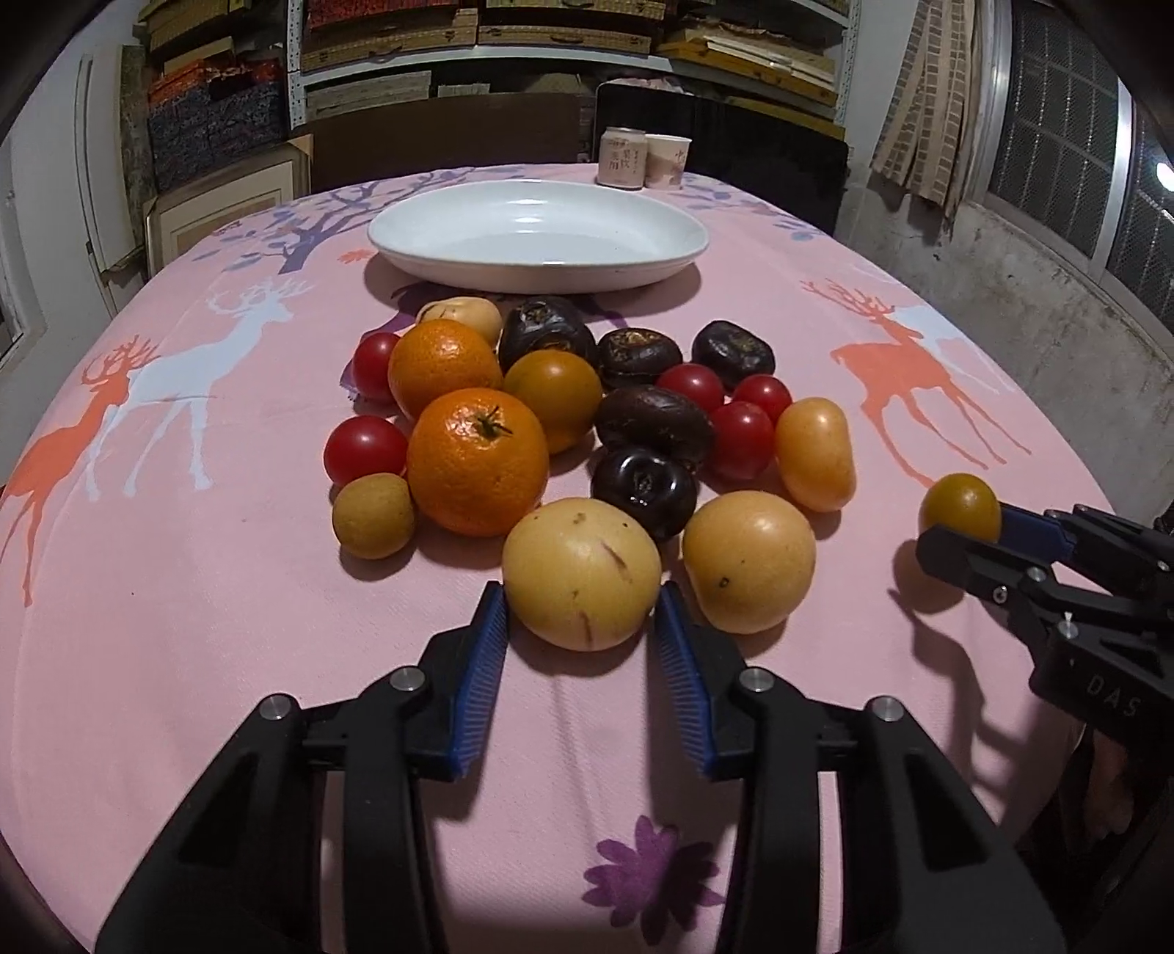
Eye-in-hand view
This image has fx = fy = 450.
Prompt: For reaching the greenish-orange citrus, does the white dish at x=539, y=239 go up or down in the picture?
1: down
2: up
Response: 1

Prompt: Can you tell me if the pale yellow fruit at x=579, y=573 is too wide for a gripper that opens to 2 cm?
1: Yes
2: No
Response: 1

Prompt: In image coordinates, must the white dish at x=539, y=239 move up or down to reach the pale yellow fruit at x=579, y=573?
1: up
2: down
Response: 2

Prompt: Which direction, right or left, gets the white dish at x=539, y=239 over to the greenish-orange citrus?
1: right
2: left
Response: 1

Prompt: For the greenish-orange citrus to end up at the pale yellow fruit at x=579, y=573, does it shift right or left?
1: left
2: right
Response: 1

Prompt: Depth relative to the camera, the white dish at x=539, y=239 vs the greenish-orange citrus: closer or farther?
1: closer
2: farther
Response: 2

